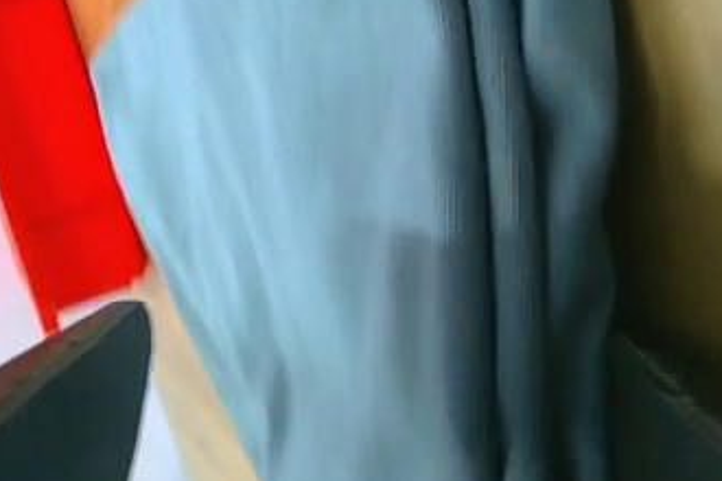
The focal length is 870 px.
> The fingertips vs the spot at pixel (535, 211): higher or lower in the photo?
lower
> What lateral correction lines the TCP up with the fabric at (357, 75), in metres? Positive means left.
-0.001
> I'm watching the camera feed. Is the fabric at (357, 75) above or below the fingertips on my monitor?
above
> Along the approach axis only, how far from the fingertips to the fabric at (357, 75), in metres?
0.036
